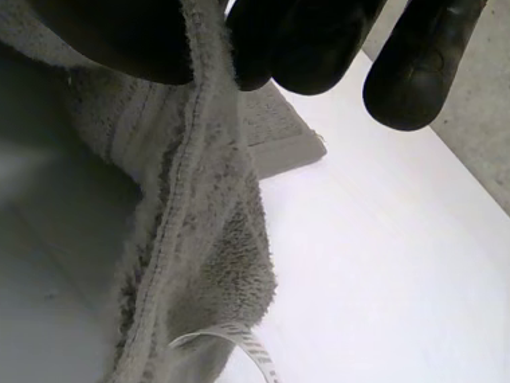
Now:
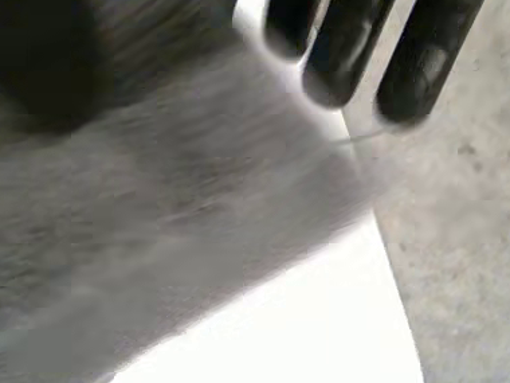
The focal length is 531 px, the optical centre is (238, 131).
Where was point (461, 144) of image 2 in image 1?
[509, 81]
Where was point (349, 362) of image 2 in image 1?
[487, 271]
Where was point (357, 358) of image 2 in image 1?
[493, 268]
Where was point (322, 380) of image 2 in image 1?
[469, 283]
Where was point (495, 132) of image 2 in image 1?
out of view
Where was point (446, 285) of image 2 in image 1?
out of view
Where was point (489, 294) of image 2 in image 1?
out of view
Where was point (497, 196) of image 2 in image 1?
out of view
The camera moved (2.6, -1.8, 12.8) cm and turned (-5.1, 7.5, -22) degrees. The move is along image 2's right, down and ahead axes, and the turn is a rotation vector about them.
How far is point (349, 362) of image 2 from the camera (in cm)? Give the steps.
Same point in image 1: (487, 271)
Lens distortion: small
Without the rotation = (487, 271) rotated by (5.1, -7.5, 22) degrees = (347, 282)
Parallax in y = 282 − 362 = -80 px
Pixels from centre = 282 − 131 = 151 px
Depth = (focal length × move down − pixels from centre × move ahead) / parallax = (531 × (-1.8) − 151 × 12.8) / (-80) = (-955.8 − 1932.8) / (-80) = -2888.6 / (-80) = 36.1 cm
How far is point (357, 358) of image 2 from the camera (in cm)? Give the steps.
Same point in image 1: (493, 268)
Lens distortion: small
Without the rotation = (493, 268) rotated by (5.1, -7.5, 22) degrees = (353, 281)
Parallax in y = 281 − 358 = -77 px
Pixels from centre = 281 − 131 = 150 px
Depth = (focal length × move down − pixels from centre × move ahead) / parallax = (531 × (-1.8) − 150 × 12.8) / (-77) = (-955.8 − 1920) / (-77) = -2875.8 / (-77) = 37.3 cm
